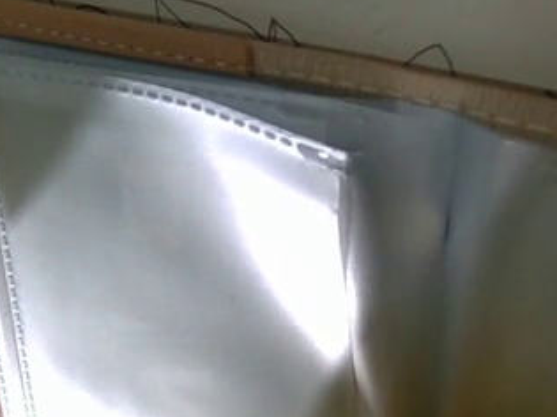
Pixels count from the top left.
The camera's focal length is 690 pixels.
Q: Which sits closer to the camera, pixel (257, 96) or pixel (126, 311), in this frame?
A: Pixel (257, 96) is in front.
Q: quick check: pixel (0, 99) or pixel (448, 45) closer to cam?
A: Going with pixel (448, 45).
Q: Camera-to-pixel (391, 391) range, in centimetres?
A: Around 7.8 centimeters.
